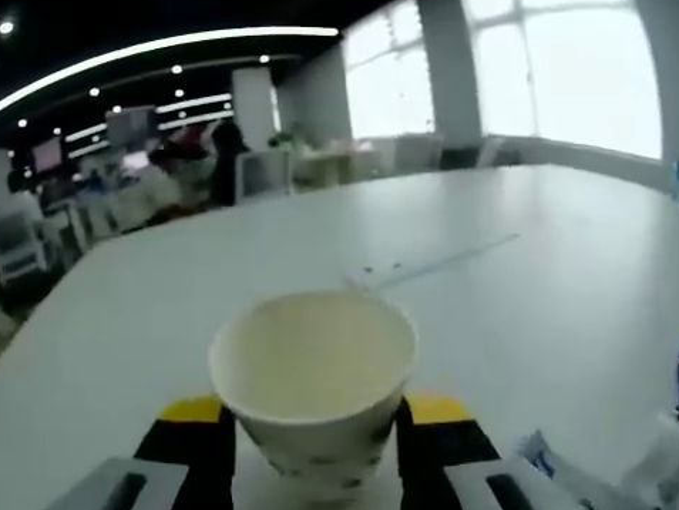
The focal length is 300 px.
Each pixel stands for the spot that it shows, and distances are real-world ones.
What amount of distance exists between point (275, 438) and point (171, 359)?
180 mm

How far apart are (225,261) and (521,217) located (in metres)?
0.52

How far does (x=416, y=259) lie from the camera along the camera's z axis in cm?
34.8

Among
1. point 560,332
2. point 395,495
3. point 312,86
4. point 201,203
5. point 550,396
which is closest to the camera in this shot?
point 395,495

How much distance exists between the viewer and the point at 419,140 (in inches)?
89.85

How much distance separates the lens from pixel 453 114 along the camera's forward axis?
262.3 centimetres

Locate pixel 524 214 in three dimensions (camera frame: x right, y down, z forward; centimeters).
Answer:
(36.2, -8.1, 50.6)

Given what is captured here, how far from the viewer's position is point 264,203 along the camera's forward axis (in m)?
0.78

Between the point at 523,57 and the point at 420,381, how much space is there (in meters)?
2.79

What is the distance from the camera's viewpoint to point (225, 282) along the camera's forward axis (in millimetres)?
334

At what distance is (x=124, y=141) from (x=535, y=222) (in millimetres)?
3118

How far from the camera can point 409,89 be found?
3055mm

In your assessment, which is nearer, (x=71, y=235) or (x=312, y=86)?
(x=71, y=235)

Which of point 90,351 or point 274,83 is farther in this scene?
point 274,83

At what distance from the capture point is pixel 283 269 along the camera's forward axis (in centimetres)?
35.4

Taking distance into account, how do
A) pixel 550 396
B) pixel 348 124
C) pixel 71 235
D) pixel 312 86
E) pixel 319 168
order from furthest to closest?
pixel 312 86 > pixel 348 124 > pixel 319 168 > pixel 71 235 > pixel 550 396

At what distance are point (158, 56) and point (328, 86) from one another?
2.73 meters

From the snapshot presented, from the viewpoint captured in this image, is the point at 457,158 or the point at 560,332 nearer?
the point at 560,332

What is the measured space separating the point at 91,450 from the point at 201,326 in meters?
0.15

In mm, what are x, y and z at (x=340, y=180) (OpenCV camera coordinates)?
(24, -837, 3321)

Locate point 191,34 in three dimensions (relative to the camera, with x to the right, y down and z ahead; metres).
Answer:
(-1.665, -2.650, 2.556)

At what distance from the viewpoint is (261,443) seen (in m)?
0.08

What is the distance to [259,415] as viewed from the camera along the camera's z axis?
0.222 ft
